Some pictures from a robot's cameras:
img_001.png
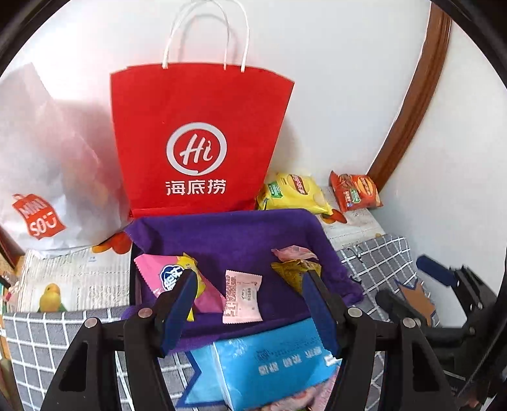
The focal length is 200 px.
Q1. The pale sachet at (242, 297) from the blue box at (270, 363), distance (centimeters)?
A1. 10.4

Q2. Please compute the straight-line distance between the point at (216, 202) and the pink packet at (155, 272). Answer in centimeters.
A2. 16.0

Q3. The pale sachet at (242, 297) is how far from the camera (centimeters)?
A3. 25.0

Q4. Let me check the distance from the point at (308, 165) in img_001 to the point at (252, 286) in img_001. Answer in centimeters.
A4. 35.2

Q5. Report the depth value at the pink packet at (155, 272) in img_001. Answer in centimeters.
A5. 20.8

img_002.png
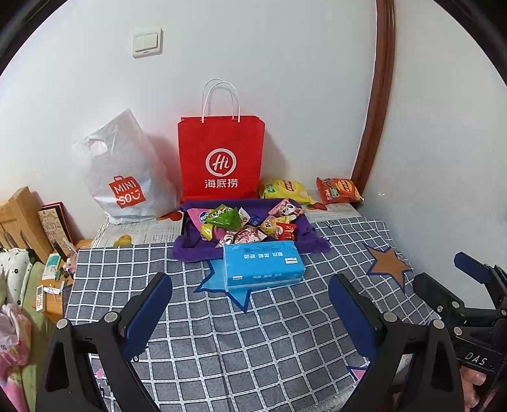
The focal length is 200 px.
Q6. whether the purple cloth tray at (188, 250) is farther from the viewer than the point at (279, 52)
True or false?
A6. False.

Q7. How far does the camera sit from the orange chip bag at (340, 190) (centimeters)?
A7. 71.8

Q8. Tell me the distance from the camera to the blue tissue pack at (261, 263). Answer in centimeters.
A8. 37.0

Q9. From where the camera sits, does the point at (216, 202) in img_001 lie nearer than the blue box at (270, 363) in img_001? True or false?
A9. False.

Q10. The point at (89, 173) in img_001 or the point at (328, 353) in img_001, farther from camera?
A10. point at (89, 173) in img_001

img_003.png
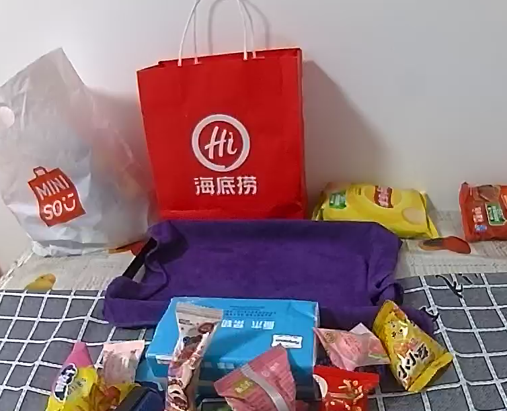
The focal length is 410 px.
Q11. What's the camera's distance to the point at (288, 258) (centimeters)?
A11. 56.6

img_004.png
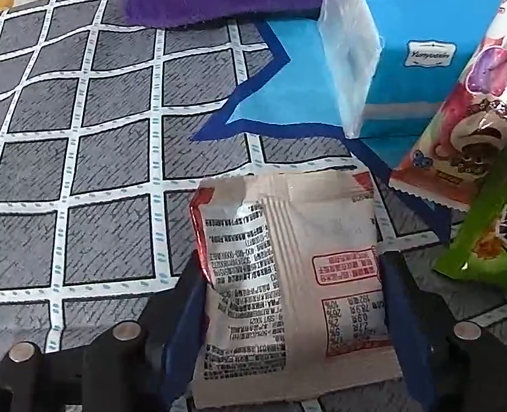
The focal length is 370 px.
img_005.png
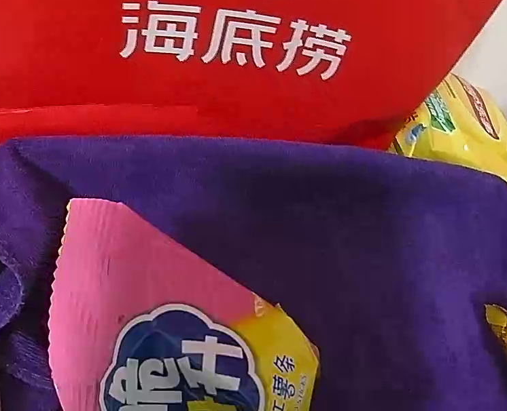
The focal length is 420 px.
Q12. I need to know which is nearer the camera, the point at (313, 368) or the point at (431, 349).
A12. point at (313, 368)

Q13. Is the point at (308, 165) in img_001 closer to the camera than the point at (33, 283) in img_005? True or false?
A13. False.

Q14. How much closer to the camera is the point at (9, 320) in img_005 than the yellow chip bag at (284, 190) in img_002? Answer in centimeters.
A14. 54.1

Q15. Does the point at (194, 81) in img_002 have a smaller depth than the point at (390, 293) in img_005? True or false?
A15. False.

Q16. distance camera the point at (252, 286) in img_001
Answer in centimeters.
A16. 26.7

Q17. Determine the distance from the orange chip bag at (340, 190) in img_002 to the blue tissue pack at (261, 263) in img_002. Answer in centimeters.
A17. 50.1

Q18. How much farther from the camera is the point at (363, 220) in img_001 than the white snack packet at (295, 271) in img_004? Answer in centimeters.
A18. 39.1

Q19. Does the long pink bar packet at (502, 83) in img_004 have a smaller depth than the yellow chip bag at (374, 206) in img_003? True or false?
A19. True.

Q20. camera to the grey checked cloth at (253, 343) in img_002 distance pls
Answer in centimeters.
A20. 27.3

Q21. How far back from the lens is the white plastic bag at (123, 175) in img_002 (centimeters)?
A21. 43.0

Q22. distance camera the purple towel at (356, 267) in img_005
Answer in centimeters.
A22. 21.6

